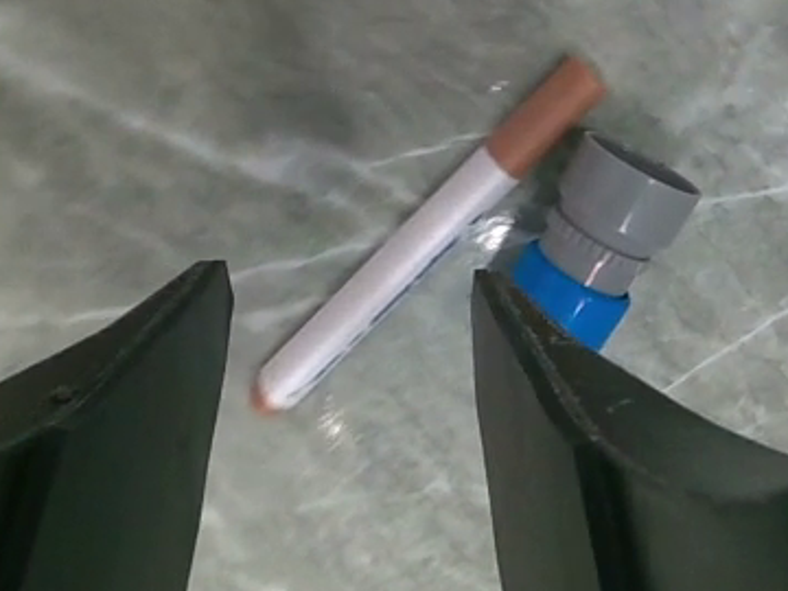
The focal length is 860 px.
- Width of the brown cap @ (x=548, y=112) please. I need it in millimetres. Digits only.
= 13
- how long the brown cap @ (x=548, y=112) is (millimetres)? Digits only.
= 30
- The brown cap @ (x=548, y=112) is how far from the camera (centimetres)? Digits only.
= 20.0
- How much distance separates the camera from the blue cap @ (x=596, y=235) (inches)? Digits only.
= 7.4
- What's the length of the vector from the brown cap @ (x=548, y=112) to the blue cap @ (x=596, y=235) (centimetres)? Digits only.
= 3.1
